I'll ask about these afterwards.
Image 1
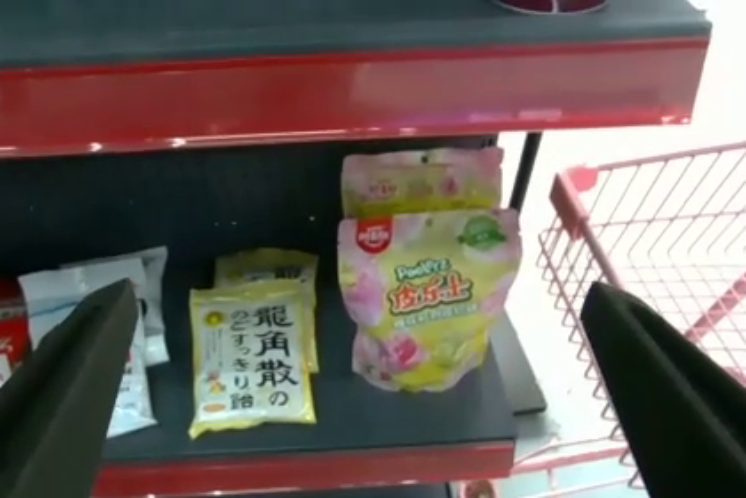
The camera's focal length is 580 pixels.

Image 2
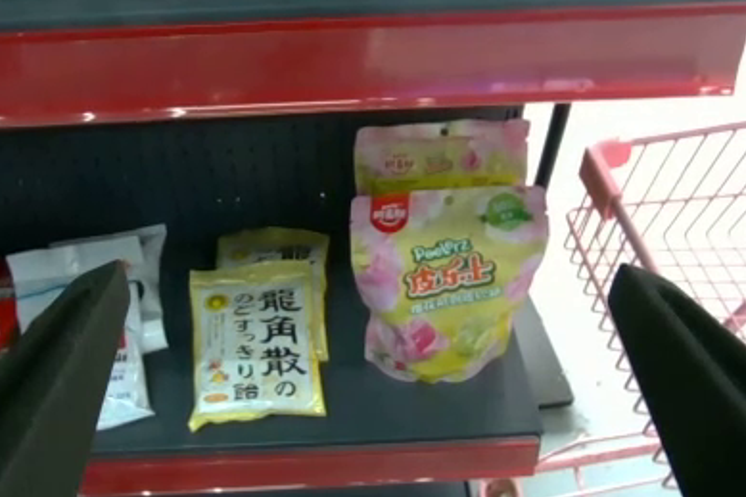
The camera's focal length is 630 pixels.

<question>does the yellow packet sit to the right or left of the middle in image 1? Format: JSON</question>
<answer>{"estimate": "left"}</answer>
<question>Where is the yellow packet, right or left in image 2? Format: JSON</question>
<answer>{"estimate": "left"}</answer>
